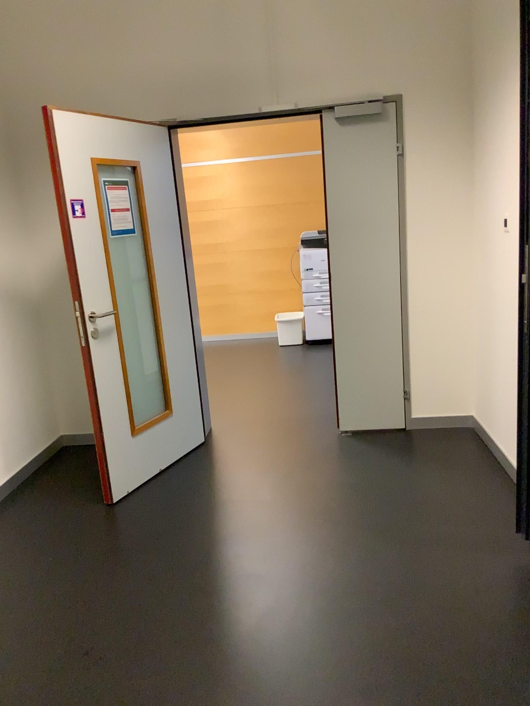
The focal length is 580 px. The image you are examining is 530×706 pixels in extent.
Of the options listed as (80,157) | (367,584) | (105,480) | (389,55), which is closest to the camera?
(367,584)

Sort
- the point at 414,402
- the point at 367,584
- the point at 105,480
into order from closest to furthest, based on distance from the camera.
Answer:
1. the point at 367,584
2. the point at 105,480
3. the point at 414,402

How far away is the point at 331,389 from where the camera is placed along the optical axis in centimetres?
468

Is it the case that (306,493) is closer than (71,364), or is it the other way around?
(306,493)

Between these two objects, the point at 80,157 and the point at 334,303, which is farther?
the point at 334,303

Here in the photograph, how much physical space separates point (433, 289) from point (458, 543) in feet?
5.54

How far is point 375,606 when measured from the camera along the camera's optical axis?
6.83 feet

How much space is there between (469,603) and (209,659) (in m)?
0.92

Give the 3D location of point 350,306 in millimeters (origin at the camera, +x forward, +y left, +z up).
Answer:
(3682, -547, 247)

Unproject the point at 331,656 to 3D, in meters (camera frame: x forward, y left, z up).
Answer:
(1.88, -0.22, -1.00)

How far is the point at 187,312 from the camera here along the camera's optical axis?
3.82 m

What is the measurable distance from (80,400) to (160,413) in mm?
846

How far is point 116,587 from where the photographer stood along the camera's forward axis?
7.75 feet

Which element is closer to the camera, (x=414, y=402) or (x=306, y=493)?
(x=306, y=493)

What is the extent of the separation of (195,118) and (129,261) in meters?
0.99

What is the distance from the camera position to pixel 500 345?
318 centimetres

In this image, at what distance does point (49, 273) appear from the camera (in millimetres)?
3752

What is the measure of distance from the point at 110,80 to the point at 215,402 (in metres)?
2.44

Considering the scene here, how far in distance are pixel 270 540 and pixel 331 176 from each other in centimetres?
213

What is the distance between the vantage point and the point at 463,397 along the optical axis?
3723 mm

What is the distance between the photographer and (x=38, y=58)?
11.6 ft

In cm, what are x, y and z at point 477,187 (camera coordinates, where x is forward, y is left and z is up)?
(331, -121, 90)

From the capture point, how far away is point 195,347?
12.8 feet
